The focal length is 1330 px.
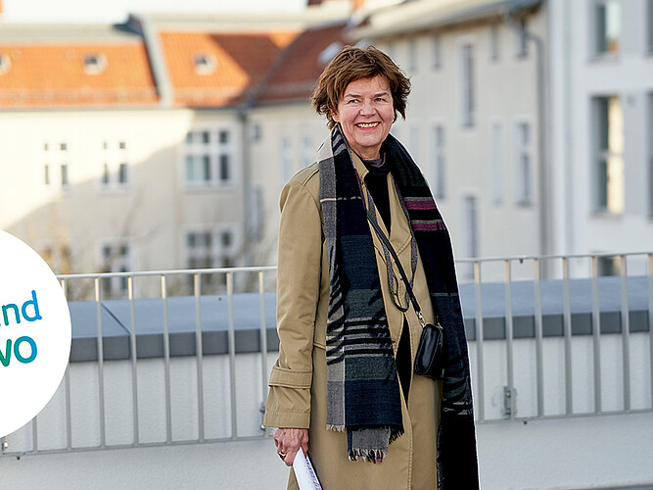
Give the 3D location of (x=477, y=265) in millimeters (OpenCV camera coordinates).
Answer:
(690, 92, 6086)

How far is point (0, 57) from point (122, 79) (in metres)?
4.44

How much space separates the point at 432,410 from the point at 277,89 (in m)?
44.4

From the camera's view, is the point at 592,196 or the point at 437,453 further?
the point at 592,196

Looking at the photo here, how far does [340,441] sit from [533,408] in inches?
96.0

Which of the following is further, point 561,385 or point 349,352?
point 561,385

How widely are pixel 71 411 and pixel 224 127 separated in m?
44.3

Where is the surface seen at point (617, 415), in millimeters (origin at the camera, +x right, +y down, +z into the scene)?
(1364, 797, 6227)

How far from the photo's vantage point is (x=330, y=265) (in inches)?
149

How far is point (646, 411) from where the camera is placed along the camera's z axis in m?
6.21

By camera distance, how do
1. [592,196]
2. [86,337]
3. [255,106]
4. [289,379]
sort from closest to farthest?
[289,379], [86,337], [592,196], [255,106]

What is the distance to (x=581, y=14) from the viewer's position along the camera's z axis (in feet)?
86.9

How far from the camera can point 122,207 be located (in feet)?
154

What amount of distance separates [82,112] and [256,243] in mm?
7929

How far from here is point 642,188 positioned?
24809 mm

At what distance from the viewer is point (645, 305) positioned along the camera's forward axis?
6.37 m

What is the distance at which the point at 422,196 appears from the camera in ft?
12.8

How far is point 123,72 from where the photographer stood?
47899mm

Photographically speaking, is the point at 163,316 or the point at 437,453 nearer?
the point at 437,453

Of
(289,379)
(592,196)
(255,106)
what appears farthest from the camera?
(255,106)

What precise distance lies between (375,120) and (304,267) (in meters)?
0.47

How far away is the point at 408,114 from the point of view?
38538mm

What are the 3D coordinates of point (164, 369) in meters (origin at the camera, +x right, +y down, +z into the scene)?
(-0.70, 0.54, 5.75)
